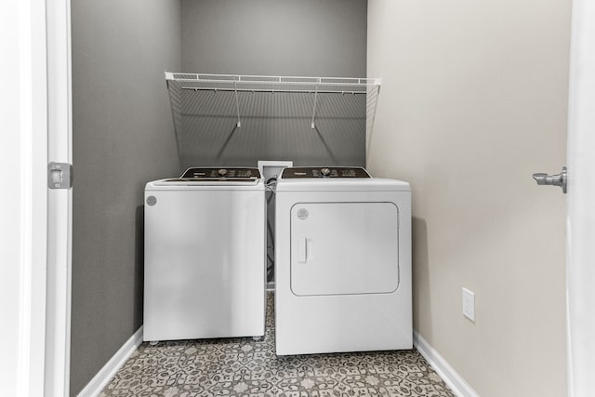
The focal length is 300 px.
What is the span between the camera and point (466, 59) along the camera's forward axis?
1268mm

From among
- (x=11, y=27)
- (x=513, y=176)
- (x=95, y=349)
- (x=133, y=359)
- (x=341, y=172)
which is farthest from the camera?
(x=341, y=172)

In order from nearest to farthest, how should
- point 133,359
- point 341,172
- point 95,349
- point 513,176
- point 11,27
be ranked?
point 11,27, point 513,176, point 95,349, point 133,359, point 341,172

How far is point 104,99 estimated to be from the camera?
4.57 ft

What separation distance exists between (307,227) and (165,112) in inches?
54.5

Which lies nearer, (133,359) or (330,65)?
(133,359)

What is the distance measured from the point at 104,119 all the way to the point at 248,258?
1.00 m

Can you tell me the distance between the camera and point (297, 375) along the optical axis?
4.76 feet

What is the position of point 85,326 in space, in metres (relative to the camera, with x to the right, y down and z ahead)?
(-0.88, 0.53, 1.24)

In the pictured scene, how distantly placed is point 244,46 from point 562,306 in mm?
2517

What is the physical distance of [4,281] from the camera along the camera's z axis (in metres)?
0.79

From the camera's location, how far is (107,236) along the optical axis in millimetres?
1409

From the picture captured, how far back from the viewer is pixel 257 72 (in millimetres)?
2457

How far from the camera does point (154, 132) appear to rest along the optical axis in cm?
196

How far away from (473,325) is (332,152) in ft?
5.46

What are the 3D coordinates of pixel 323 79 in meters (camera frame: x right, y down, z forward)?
(0.21, -0.99, 2.49)

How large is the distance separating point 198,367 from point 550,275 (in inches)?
60.4

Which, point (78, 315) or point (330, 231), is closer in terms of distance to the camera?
point (78, 315)

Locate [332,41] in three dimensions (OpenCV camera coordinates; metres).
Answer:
(0.29, -1.32, 2.52)

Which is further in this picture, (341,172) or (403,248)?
(341,172)

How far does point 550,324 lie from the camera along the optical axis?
2.92 feet

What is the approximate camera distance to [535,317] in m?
0.94

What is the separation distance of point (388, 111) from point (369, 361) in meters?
1.58
